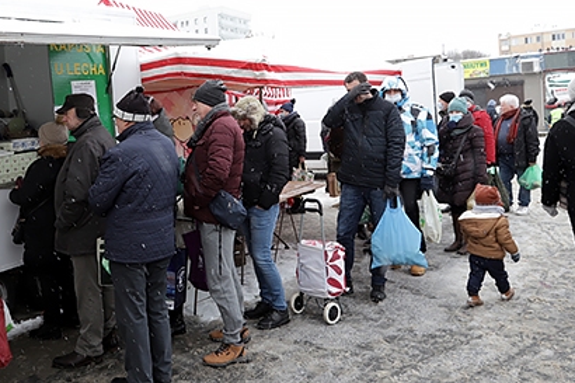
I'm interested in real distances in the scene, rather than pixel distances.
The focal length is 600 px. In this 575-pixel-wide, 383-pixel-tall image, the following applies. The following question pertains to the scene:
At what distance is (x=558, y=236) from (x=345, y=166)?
4.04m

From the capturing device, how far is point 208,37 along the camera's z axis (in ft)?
19.7

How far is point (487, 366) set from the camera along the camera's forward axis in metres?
4.68

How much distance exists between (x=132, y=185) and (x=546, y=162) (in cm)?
341

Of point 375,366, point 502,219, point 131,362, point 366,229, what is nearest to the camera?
point 131,362

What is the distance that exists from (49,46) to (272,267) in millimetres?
3130

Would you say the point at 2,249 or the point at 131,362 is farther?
the point at 2,249

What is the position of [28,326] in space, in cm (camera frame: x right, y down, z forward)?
(-235, 124, 519)

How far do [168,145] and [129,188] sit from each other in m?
0.46

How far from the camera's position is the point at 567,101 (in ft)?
17.7

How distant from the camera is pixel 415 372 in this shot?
4.55 meters

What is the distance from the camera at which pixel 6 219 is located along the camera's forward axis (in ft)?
16.1

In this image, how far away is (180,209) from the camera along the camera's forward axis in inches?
201

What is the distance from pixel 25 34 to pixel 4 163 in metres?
1.58

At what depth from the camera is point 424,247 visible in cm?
783

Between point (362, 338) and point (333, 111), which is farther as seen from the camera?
point (333, 111)

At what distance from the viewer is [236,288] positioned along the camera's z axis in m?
4.64

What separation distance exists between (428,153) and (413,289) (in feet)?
4.77

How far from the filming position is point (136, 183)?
12.3 ft

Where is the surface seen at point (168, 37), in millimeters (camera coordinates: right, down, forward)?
(-1086, -1415, 5279)

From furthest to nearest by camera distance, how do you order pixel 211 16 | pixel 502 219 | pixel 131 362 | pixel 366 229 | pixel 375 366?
pixel 211 16
pixel 366 229
pixel 502 219
pixel 375 366
pixel 131 362

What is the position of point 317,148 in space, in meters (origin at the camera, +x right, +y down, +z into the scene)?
(0.67, -1.15, 15.83)

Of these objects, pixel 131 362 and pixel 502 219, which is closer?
pixel 131 362
